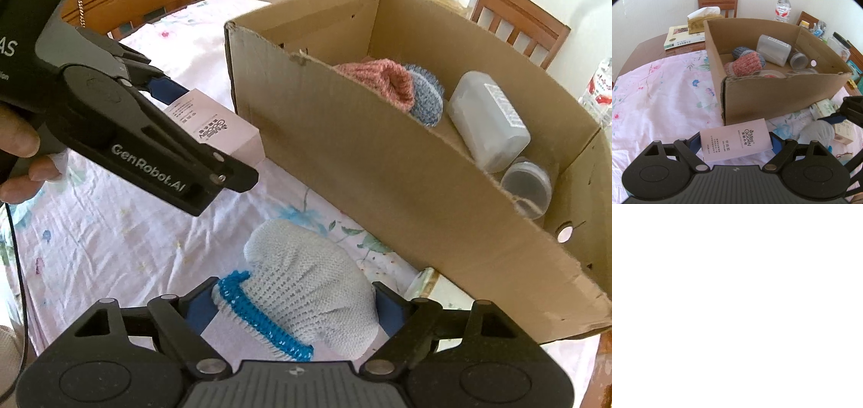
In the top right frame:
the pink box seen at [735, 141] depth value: 12.5 centimetres
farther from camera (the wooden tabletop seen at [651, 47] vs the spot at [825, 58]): the wooden tabletop seen at [651, 47]
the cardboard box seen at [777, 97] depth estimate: 13.2 centimetres
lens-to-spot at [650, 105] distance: 18.9 centimetres
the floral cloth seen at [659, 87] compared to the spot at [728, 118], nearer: the spot at [728, 118]
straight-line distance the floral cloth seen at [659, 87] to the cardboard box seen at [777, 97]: 23.8 centimetres
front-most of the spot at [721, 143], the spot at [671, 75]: the spot at [721, 143]
